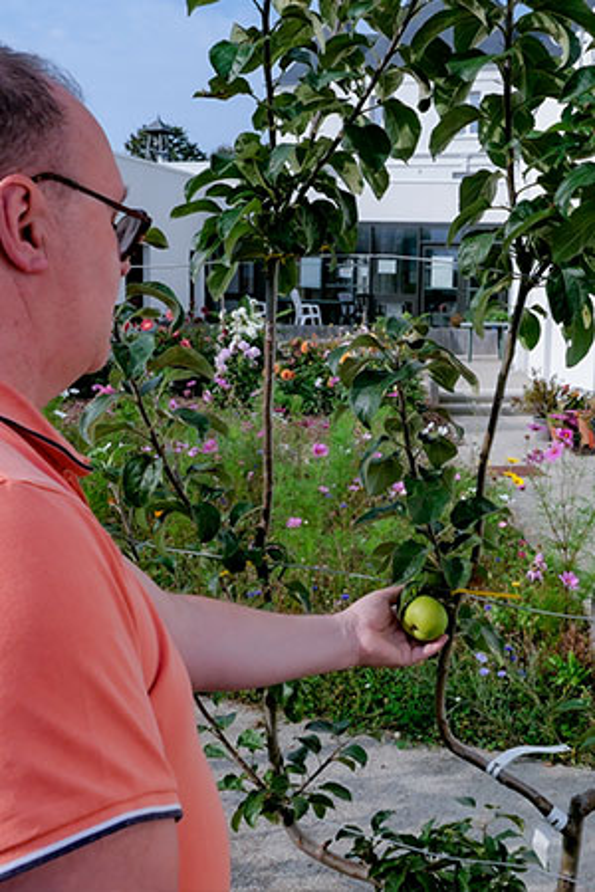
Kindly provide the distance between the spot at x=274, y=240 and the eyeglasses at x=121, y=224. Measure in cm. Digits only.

52.6

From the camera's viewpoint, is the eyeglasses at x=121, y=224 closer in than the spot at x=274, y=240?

yes

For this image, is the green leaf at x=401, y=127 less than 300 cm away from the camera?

yes

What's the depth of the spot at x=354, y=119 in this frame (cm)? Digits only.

188.2

